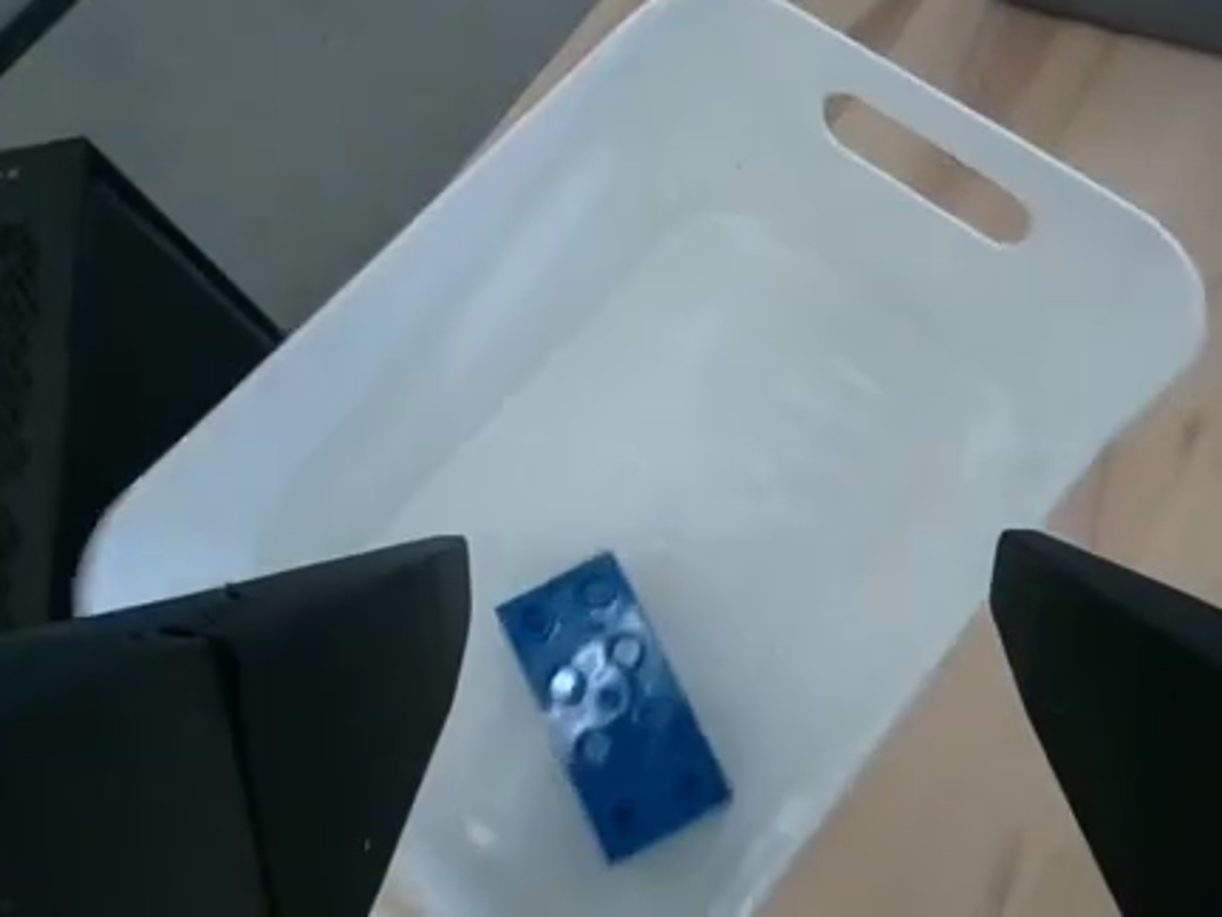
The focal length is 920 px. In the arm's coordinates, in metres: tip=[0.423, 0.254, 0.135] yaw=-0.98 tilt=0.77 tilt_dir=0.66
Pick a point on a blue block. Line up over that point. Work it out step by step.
Blue block: at (615, 706)
Spot straight below the gripper: (728, 705)
Offset right in the image ≈ -0.027 m
Offset up in the image ≈ -0.001 m
Image right, in the arm's axes = (cos(yaw), sin(yaw)) = (cos(-0.98), sin(-0.98)) = (0.557, -0.830)
Image up, in the arm's axes = (-sin(yaw), cos(yaw)) = (0.830, 0.557)
Move = offset right * image right + offset up * image up = -0.027 * (0.557, -0.830) + (-0.001) * (0.830, 0.557) = (-0.016, 0.022) m
New position = tip + move = (0.423, 0.254) + (-0.016, 0.022) = (0.407, 0.276) m
Length of the move = sqrt((-0.016)^2 + 0.022^2) = 0.027 m
Lined up already (within 0.02 m)? 0.027 >= 0.02, so no
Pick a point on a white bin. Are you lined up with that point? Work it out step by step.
White bin: at (1093, 210)
Spot straight below the gripper: (728, 705)
Offset right in the image ≈ 0.077 m
Offset up in the image ≈ 0.087 m
Image right, in the arm's axes = (cos(yaw), sin(yaw)) = (cos(-0.98), sin(-0.98)) = (0.557, -0.830)
Image up, in the arm's axes = (-sin(yaw), cos(yaw)) = (0.830, 0.557)
Move = offset right * image right + offset up * image up = 0.077 * (0.557, -0.830) + 0.087 * (0.830, 0.557) = (0.115, -0.015) m
New position = tip + move = (0.423, 0.254) + (0.115, -0.015) = (0.538, 0.239) m
Length of the move = sqrt(0.115^2 + (-0.015)^2) = 0.116 m
Lined up (within 0.02 m)? 0.116 >= 0.02, so no
